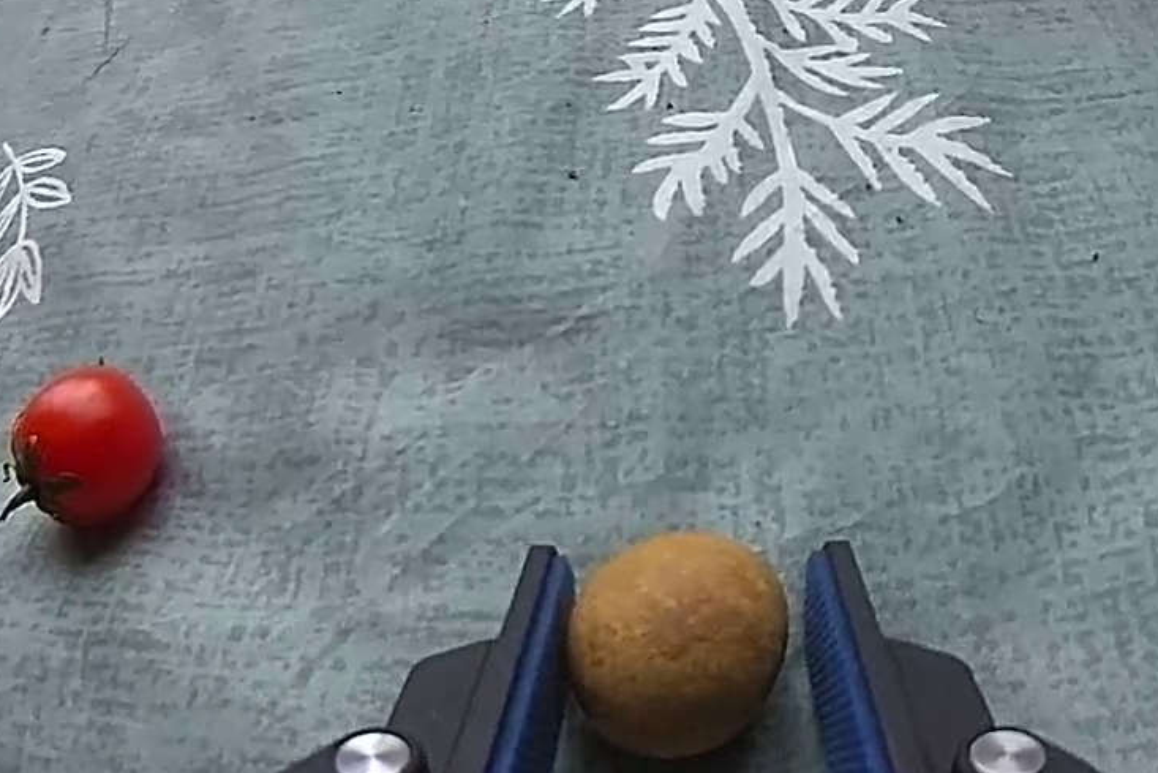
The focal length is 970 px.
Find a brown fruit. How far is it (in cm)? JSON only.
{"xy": [680, 645], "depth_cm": 10.4}
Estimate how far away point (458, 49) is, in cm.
21.1
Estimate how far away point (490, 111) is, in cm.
19.4
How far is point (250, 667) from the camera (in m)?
0.125
